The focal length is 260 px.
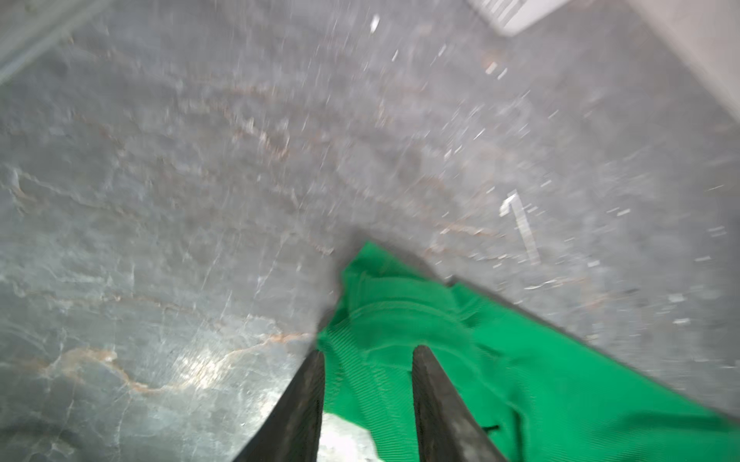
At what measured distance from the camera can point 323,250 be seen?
19.6cm

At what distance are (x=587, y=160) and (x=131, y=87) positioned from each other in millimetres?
420

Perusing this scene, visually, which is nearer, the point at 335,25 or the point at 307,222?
the point at 307,222

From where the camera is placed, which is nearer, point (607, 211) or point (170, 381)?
point (170, 381)

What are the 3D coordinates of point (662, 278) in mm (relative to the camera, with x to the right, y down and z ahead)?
(326, 58, 287)

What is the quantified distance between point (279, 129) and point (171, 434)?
19.8 centimetres

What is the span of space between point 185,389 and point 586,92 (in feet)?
1.515

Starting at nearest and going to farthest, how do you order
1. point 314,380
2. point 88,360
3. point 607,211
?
point 314,380 < point 88,360 < point 607,211

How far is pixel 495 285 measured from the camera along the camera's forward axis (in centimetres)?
23.0

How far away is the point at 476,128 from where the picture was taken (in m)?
0.252

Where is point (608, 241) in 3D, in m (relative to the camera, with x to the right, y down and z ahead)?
(0.254, 0.019, 0.274)

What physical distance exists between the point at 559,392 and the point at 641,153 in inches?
11.15

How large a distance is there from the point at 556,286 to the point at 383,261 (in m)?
0.175

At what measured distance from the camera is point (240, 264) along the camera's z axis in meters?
0.180

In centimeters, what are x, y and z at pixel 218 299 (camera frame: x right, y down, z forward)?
(-10.1, 4.8, 17.3)

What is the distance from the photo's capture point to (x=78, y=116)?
6.66 inches

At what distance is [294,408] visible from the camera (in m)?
0.063

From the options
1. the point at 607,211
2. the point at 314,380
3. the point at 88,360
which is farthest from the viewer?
the point at 607,211

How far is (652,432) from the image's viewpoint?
245 mm

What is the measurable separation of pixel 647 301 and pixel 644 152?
0.549 feet

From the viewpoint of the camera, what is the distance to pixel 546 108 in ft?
0.924

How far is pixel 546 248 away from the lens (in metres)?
0.251
